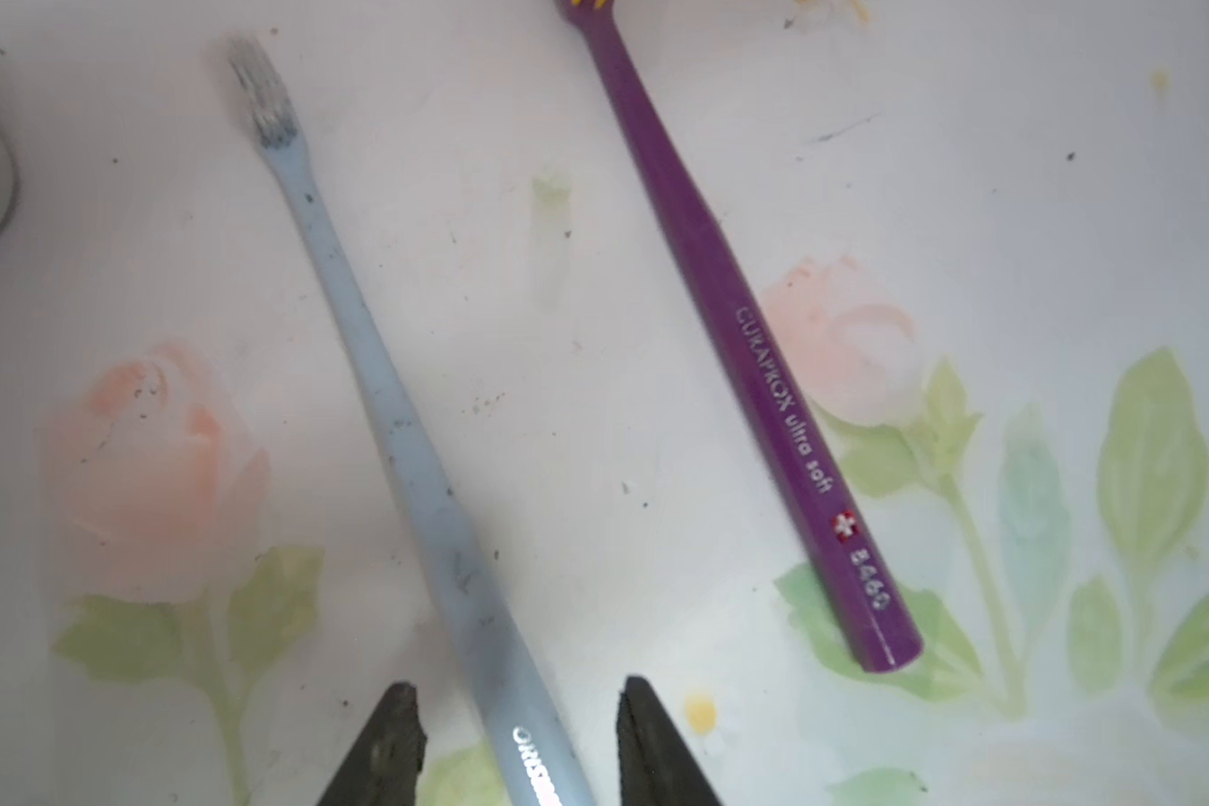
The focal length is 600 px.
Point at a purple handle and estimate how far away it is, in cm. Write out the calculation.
Position in the image: (885, 639)
Endpoints: (593, 10), (897, 668)
Span in the image = √((897 - 593)² + (668 - 10)²) = 725 px
Real span ≈ 15.7 cm
Distance from the camera = focal length × real span / span in the image = 600 × 15.7 / 725 = 13.0 cm
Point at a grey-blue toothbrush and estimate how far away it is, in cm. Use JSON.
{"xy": [520, 718], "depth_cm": 13.1}
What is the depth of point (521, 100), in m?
0.146
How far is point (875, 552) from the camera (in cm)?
13.4
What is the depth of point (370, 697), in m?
0.128
